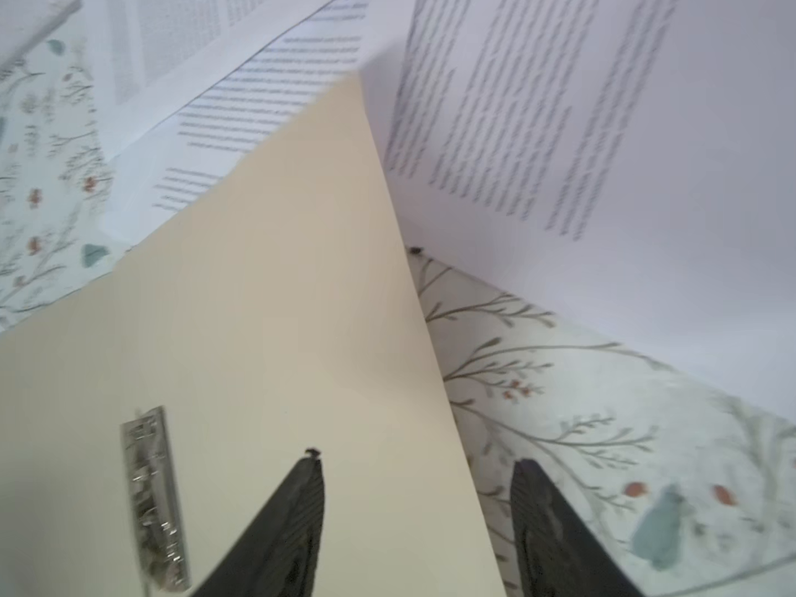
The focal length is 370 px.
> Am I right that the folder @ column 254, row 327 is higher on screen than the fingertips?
Yes.
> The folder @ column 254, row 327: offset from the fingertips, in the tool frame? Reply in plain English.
Shift 0.096 m to the left, 0.042 m down and 0.123 m forward.
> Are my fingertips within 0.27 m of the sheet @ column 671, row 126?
yes
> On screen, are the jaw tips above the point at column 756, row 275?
No.
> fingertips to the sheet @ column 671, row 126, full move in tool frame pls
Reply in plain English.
In the end effector's own frame, reaching the sheet @ column 671, row 126 takes a move of 0.113 m to the right, 0.066 m up and 0.108 m forward.
